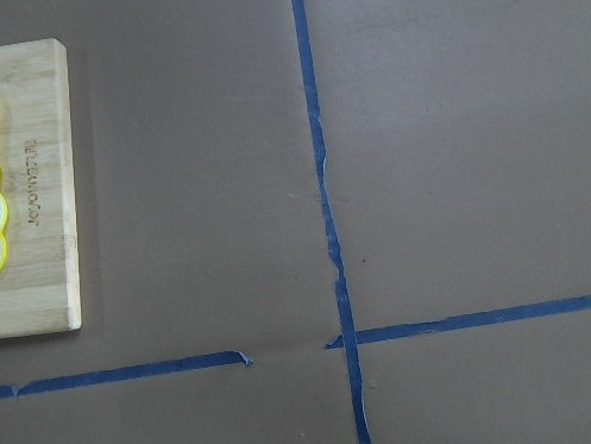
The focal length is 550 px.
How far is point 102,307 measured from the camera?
0.443 meters

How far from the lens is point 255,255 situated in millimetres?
436

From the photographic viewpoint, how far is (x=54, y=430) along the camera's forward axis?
0.433 metres

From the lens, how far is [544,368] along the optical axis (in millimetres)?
401

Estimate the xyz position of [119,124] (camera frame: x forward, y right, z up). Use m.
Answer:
(0.465, -0.147, 0.082)

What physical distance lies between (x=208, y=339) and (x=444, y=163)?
23.1cm

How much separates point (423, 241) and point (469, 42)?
6.52 inches

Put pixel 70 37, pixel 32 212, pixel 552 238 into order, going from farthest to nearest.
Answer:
pixel 70 37
pixel 32 212
pixel 552 238

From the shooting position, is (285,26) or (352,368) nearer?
(352,368)

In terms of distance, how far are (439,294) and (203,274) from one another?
7.26 inches

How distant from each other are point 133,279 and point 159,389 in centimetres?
9.0

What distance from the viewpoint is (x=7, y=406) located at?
43.9 centimetres

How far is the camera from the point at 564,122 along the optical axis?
1.396ft

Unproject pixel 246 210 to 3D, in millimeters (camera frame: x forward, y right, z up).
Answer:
(443, -39, 9)

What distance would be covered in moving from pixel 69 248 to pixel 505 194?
13.58 inches

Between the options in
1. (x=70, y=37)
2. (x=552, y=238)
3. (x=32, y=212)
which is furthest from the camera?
(x=70, y=37)

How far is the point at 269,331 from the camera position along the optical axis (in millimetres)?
426

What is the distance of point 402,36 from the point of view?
45.0 centimetres

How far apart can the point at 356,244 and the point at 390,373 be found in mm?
101

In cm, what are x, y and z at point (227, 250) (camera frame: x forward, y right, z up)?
(43.9, -5.4, -2.3)

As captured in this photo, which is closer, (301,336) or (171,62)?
(301,336)

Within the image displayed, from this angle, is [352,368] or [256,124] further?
[256,124]

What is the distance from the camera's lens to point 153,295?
0.440m
